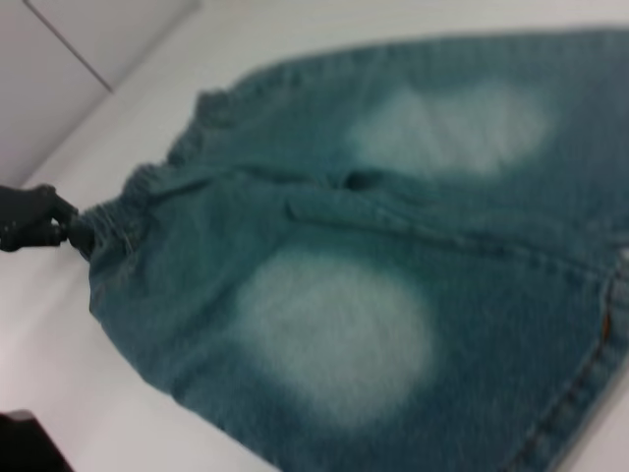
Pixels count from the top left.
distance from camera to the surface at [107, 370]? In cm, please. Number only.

50.1

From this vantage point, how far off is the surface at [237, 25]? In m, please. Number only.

0.888

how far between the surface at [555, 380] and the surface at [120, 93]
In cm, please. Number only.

88.6

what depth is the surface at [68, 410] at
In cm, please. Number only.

49.3

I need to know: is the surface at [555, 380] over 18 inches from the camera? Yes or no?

No

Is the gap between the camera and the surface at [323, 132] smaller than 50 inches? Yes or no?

Yes

